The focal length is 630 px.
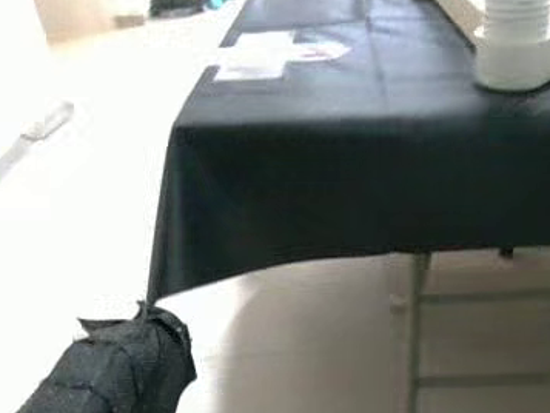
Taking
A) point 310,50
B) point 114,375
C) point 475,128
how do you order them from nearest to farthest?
point 114,375 → point 475,128 → point 310,50

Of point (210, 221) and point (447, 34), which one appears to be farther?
point (447, 34)

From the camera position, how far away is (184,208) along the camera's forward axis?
0.42 meters

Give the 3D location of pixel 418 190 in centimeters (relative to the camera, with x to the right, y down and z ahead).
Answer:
(9.5, -1.1, 41.0)

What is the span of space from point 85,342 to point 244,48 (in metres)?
0.54

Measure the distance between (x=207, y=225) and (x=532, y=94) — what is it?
0.23 m

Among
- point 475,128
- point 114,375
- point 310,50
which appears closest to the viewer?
point 114,375

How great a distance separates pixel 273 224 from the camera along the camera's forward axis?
1.413 feet

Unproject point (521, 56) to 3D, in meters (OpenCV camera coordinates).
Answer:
(0.161, -0.099, 0.404)

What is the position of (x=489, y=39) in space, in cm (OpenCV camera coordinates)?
(14.4, -11.2, 41.7)

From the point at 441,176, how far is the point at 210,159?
0.500 feet

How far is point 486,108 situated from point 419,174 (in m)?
0.06

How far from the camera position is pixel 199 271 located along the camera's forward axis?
428 mm

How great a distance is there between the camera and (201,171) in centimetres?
42.5

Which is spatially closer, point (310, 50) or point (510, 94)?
point (510, 94)

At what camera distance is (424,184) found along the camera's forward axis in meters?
0.41

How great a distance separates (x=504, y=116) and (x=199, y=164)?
0.20 metres

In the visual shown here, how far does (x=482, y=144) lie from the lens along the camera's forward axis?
39.5cm

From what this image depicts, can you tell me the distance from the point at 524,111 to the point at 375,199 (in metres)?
0.11

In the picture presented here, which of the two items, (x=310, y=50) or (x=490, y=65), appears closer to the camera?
(x=490, y=65)

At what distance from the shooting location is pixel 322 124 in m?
0.42

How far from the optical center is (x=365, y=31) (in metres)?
0.62

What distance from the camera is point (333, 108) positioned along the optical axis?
436 mm
